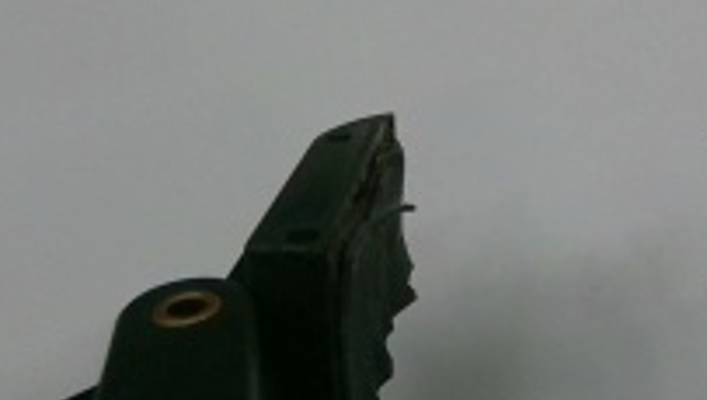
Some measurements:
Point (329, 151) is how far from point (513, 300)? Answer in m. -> 0.075
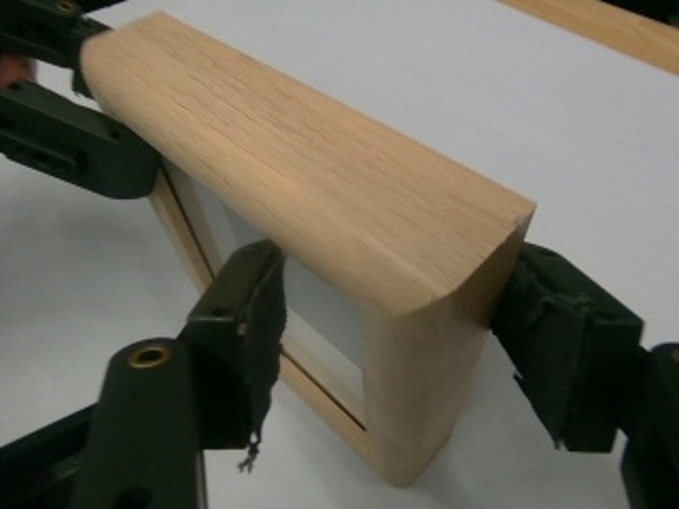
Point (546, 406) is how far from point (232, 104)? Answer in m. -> 0.089
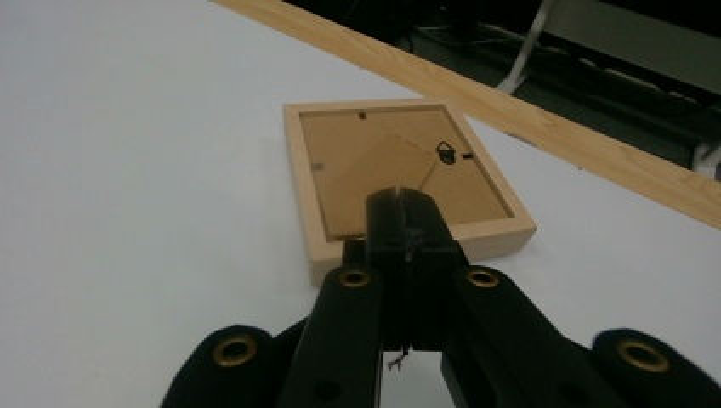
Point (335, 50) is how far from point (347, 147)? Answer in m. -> 0.219
